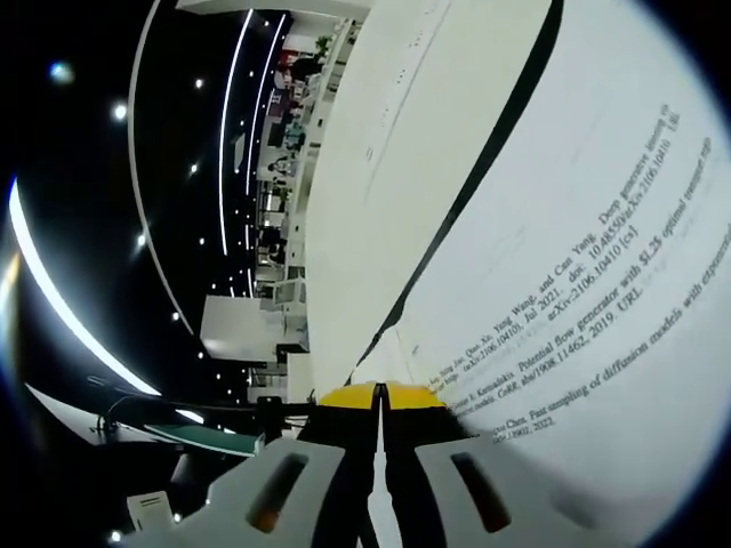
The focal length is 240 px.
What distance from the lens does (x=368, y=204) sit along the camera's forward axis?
214 mm

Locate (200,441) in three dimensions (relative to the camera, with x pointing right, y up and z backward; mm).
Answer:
(-318, -297, -274)

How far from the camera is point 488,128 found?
0.078m

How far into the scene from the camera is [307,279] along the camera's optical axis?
25.99 inches

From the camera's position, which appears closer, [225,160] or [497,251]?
[497,251]

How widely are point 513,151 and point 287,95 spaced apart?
503.7 cm

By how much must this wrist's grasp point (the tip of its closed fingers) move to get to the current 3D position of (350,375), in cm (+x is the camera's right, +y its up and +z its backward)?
(-3.0, -3.9, -11.2)

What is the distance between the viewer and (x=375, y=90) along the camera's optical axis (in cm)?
22.1

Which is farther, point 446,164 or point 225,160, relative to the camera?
point 225,160

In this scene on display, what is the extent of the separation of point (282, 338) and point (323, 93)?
367.9cm

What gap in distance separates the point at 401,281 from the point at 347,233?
0.475ft

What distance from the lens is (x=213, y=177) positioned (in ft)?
12.001

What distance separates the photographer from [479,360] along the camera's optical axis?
0.070m

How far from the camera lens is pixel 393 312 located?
0.507 ft

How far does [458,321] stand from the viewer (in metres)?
0.082

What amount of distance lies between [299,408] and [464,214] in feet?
1.966

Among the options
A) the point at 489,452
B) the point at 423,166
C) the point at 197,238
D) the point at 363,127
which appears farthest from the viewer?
the point at 197,238

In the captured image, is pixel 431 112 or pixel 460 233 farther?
pixel 431 112

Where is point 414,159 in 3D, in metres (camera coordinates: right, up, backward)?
(0.025, 0.076, -0.139)

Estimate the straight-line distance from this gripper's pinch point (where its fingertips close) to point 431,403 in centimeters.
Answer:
4.6

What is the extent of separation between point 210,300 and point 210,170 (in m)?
2.568

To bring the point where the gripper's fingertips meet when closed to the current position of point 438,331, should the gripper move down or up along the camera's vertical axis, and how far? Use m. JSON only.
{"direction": "up", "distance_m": 0.040}

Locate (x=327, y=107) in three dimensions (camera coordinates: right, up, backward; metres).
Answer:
(-0.396, 1.415, -1.604)

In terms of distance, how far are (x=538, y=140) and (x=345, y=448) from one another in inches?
4.30

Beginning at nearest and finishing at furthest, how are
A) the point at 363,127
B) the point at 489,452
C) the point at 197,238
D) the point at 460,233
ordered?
the point at 489,452 < the point at 460,233 < the point at 363,127 < the point at 197,238

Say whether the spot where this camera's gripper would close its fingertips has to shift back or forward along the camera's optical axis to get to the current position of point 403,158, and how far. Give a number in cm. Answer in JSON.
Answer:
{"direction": "forward", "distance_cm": 2.7}

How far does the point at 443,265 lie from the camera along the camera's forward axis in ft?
0.308
